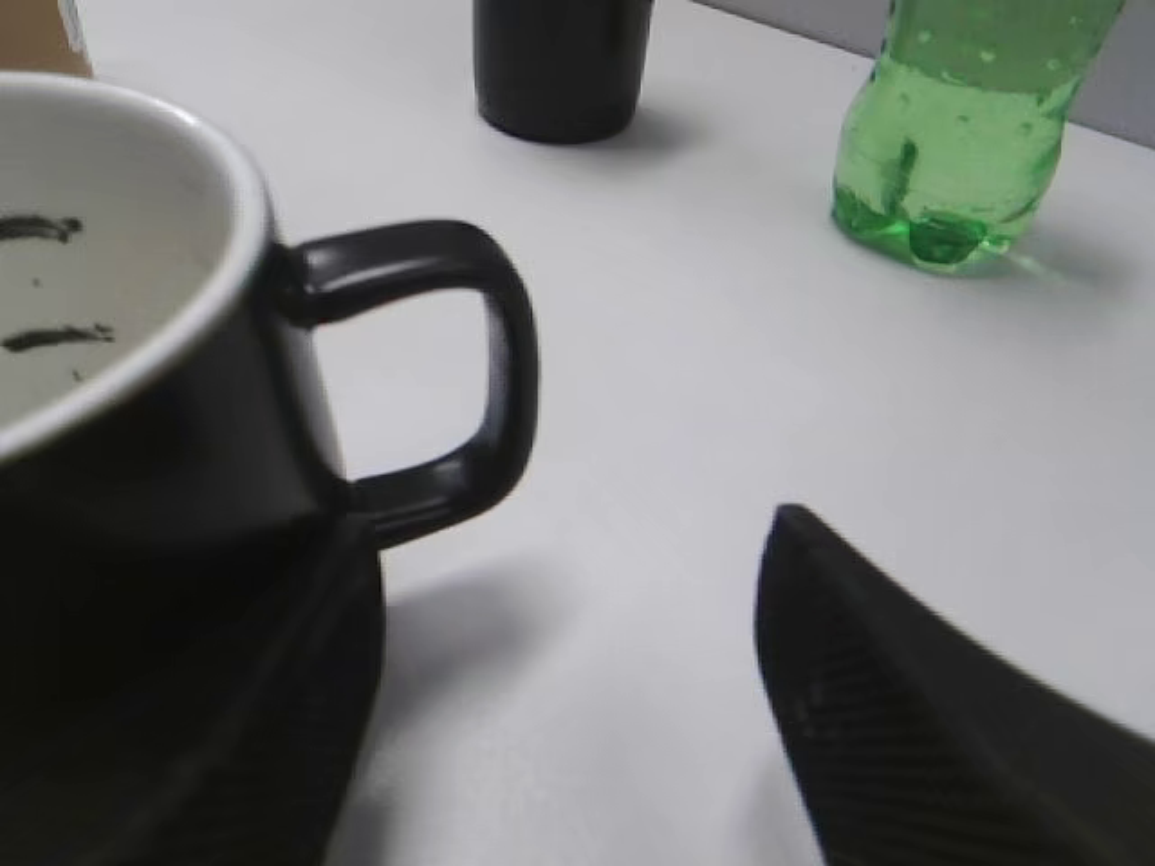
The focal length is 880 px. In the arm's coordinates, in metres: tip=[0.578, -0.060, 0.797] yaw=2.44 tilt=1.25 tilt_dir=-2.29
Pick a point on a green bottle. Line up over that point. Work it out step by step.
Green bottle: pixel (951, 134)
Spot straight below the gripper: (562, 710)
Gap right in the image ~ 0.102 m
Gap up in the image ~ 0.147 m
Image right, in the arm's axes = (cos(yaw), sin(yaw)) = (cos(2.44), sin(2.44)) = (-0.764, 0.645)
Image up, in the arm's axes = (-sin(yaw), cos(yaw)) = (-0.645, -0.764)
Move = gap right * image right + gap up * image up = 0.102 * (-0.764, 0.645) + 0.147 * (-0.645, -0.764) = (-0.173, -0.047) m
Goal = tip + move = (0.578, -0.060) + (-0.173, -0.047) = (0.405, -0.107) m
Distance to move = sqrt((-0.173)**2 + (-0.047)**2) = 0.179 m
Already lined up (within 0.02 m)? 0.179 >= 0.02, so no
